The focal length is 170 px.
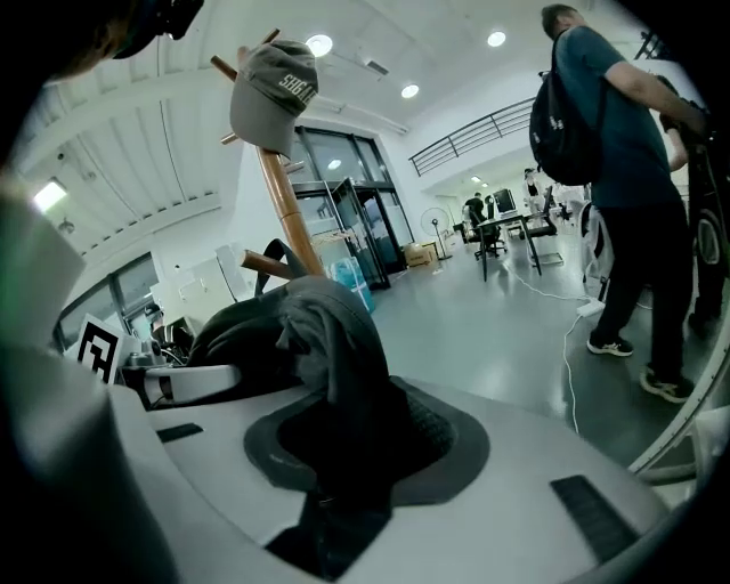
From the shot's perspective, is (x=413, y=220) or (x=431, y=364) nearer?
(x=431, y=364)

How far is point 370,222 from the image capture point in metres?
4.51

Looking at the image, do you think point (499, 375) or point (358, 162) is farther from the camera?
point (358, 162)

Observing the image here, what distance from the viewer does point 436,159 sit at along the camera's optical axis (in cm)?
449.3

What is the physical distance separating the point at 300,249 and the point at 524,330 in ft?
4.98

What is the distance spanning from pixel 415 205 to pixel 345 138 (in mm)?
2934

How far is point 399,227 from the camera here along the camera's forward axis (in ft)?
16.05

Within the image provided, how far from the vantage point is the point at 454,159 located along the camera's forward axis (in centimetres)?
412.0

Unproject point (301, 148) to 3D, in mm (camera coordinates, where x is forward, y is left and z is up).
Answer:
(3177, 1538, 3338)

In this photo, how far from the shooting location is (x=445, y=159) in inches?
169.76

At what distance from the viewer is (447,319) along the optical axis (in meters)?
1.64

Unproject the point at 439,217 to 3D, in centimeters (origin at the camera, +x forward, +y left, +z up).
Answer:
(424.9, -194.9, 202.7)

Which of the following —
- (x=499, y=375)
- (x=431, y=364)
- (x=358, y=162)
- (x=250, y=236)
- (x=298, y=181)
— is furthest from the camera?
(x=358, y=162)

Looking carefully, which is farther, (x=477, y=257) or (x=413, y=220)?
(x=413, y=220)

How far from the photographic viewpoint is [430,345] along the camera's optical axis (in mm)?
1398

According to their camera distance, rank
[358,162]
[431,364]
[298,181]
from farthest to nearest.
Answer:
1. [358,162]
2. [298,181]
3. [431,364]

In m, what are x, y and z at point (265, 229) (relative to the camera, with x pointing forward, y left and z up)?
(2.355, 1.591, 0.966)

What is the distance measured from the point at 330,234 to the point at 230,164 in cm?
203.6

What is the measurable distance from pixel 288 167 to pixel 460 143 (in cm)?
622.6

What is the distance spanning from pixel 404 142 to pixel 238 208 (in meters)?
5.83

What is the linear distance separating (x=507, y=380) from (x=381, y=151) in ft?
20.48

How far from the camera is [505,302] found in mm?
1426

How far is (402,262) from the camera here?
4636 mm
